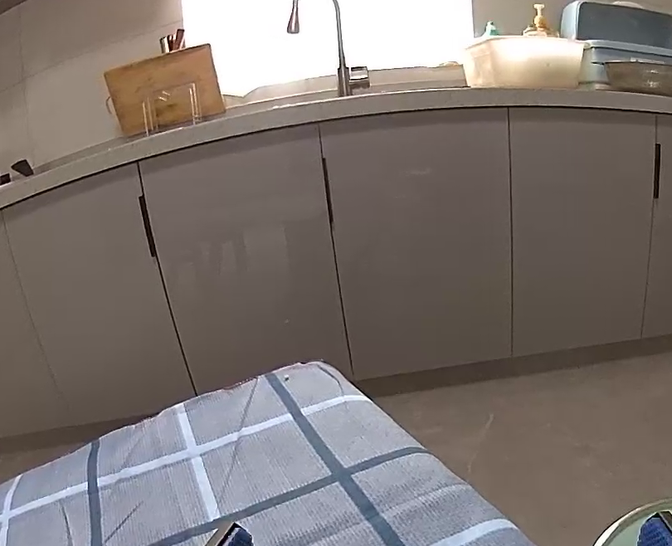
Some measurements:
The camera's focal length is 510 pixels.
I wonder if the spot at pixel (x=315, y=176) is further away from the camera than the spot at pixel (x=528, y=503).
Yes.
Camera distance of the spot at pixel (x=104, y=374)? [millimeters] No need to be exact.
That's 1286 millimetres.
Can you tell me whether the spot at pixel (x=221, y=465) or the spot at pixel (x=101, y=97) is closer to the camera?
Looks like the spot at pixel (x=221, y=465).
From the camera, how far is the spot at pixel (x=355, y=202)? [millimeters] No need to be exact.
The depth is 1165 millimetres.
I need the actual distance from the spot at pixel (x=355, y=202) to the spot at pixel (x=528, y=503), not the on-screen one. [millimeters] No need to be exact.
Close to 755 millimetres.
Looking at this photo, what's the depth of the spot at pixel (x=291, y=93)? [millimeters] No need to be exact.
Depth: 1614 millimetres.
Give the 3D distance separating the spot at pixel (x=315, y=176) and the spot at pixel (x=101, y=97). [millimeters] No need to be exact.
It's about 995 millimetres.
